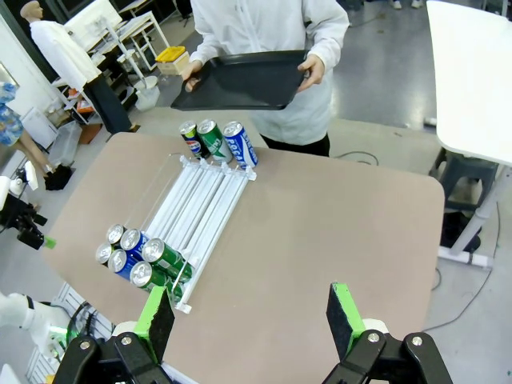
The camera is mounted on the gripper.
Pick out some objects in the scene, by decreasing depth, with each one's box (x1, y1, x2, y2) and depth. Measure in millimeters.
yellow container: [156, 46, 186, 62], 3110 mm
yellow container: [157, 51, 190, 75], 3036 mm
white trash bin: [135, 76, 160, 111], 2854 mm
white table: [96, 11, 170, 70], 2743 mm
clear plastic bin: [49, 122, 82, 166], 2676 mm
mannequin: [0, 82, 70, 190], 2047 mm
mannequin: [20, 1, 134, 134], 1770 mm
black stool: [429, 148, 498, 212], 1130 mm
white table: [427, 1, 512, 266], 818 mm
white can rack: [142, 155, 257, 314], 733 mm
green soda can: [198, 119, 233, 162], 702 mm
blue soda can: [223, 122, 258, 169], 666 mm
blue soda can: [120, 229, 149, 261], 558 mm
blue soda can: [108, 250, 138, 281], 537 mm
green soda can: [142, 238, 194, 282], 528 mm
green soda can: [130, 262, 184, 302], 506 mm

